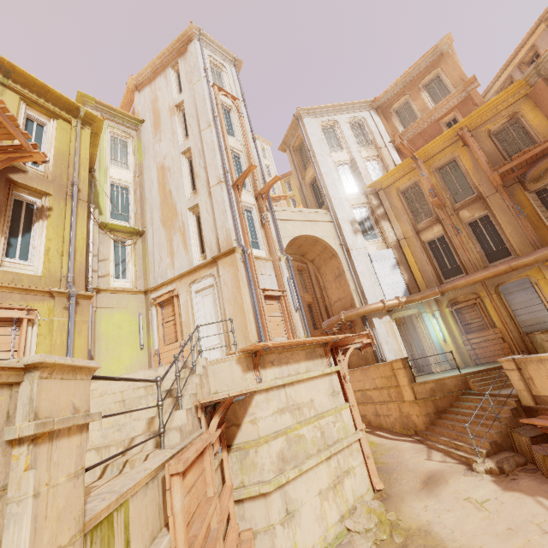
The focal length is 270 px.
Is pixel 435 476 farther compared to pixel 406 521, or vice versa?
pixel 435 476

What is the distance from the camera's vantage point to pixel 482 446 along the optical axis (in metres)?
8.94

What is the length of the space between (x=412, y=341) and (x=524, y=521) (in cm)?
1154

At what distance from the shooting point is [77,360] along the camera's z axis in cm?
205

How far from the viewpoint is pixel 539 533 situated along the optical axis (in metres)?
5.98

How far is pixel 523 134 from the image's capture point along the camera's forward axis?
1375 cm

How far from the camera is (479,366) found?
13.5 meters

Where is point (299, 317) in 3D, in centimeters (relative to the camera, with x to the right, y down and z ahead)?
(118, 202, 1283)

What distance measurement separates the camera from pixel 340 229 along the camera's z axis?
17.8 meters

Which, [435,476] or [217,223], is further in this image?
[217,223]

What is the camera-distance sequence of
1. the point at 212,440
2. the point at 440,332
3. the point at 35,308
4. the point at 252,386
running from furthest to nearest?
the point at 440,332, the point at 35,308, the point at 252,386, the point at 212,440

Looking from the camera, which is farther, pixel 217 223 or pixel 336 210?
pixel 336 210

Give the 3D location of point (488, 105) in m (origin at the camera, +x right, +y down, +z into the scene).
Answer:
(11.30, -8.87, 14.44)

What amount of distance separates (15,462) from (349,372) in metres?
16.4

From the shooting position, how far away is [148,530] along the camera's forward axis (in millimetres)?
2770

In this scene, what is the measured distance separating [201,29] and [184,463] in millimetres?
23250

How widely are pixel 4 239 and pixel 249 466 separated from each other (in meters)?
9.67

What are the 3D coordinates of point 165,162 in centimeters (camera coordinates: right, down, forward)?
(-640, -660, 1619)

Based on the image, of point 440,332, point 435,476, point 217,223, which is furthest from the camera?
point 440,332

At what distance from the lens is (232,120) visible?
17359 mm

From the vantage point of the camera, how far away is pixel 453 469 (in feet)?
28.9

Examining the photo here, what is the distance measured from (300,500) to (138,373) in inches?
208

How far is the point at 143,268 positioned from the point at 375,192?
15.6 metres
